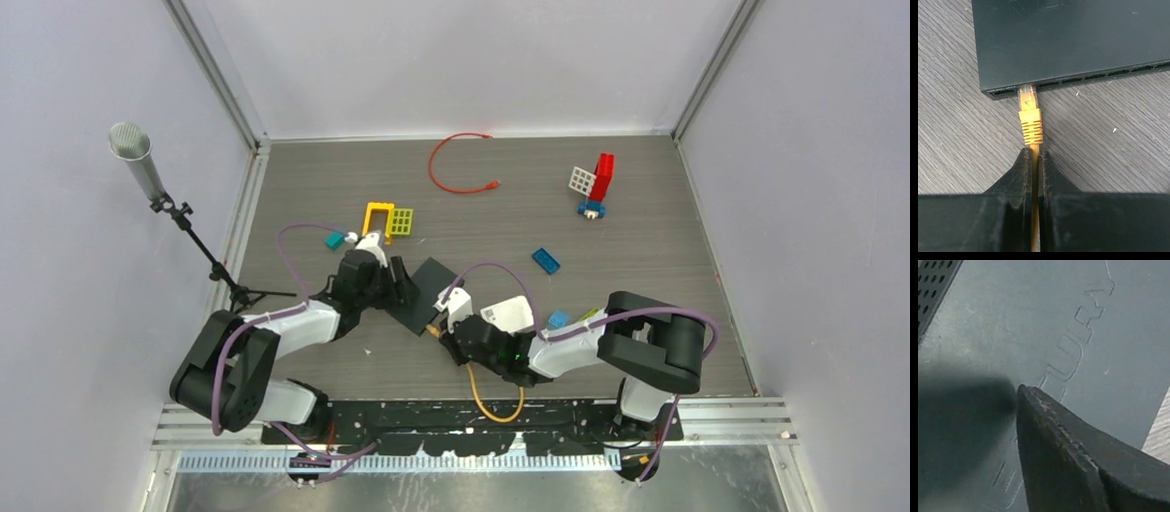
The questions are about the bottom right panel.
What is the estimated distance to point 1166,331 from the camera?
19.2cm

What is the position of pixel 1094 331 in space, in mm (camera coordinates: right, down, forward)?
(16, -18, 170)

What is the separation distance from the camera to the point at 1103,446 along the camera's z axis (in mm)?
99

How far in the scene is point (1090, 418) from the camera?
6.91 inches

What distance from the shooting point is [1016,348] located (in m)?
0.151

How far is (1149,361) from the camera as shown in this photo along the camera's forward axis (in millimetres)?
188

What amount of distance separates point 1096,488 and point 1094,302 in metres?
0.095

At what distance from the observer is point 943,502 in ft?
0.476

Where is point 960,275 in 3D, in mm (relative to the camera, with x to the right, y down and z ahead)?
(-23, -30, 135)

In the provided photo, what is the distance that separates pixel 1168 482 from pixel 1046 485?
38mm

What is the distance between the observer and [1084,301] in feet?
0.540

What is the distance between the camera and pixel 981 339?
14.3cm

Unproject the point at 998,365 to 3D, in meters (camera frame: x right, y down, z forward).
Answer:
(-0.014, -0.006, 0.148)

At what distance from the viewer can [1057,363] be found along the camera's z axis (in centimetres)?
16.2
